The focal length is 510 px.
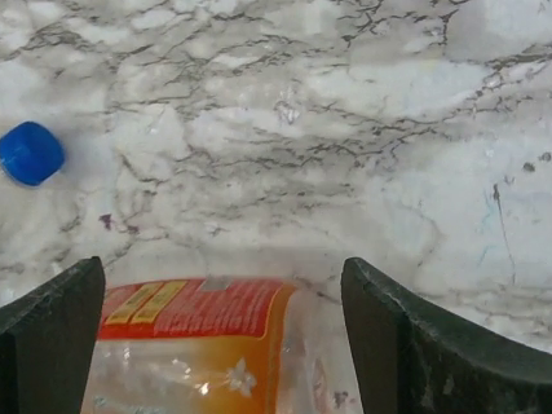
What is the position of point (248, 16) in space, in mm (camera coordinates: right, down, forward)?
(-13, -91, 241)

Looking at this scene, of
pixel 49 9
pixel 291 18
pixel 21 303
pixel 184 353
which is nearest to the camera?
pixel 21 303

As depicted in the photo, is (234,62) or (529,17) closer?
(529,17)

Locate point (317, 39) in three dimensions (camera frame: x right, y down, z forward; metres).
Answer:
(0.019, -0.077, 0.235)

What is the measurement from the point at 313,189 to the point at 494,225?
80 mm

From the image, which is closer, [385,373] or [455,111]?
[385,373]

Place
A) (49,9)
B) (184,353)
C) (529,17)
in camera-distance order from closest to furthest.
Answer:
(184,353), (529,17), (49,9)

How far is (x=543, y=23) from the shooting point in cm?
21.2

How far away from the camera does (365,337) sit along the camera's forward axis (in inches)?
4.91

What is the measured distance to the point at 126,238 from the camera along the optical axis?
27.1 cm

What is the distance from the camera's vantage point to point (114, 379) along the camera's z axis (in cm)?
20.1

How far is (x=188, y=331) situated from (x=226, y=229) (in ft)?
0.241

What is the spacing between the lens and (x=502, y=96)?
21.9 cm

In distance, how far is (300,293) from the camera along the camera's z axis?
0.224m

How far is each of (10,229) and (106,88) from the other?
4.14 inches

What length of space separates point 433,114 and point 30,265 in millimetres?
235

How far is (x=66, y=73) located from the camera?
26.9cm

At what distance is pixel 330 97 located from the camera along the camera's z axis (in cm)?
23.6

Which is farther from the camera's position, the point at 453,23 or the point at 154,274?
the point at 154,274

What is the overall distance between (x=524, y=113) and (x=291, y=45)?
105mm

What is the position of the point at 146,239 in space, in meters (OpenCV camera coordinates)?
(-0.069, 0.018, 0.268)

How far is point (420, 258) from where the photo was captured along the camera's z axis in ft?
0.767

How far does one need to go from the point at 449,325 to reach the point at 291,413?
0.108 meters
